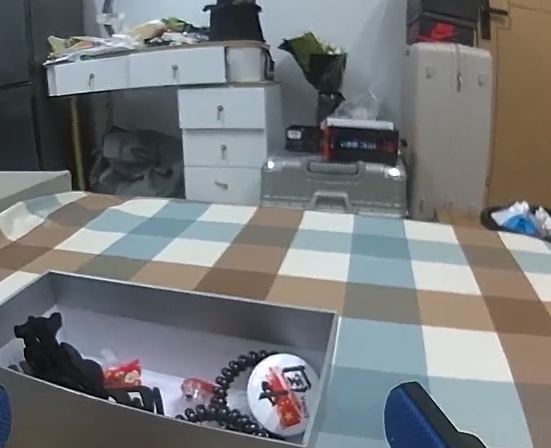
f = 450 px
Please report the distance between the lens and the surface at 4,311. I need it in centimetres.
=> 21.8 cm
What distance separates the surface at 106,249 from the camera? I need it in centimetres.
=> 45.6 cm
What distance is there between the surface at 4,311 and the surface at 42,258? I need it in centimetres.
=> 23.5 cm
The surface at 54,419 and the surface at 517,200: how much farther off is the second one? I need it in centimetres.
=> 180.5 cm
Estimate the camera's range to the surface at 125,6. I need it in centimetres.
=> 193.7 cm
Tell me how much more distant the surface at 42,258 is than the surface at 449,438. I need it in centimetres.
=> 35.1 cm
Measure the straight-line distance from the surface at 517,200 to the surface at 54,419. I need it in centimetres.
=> 222.5 cm
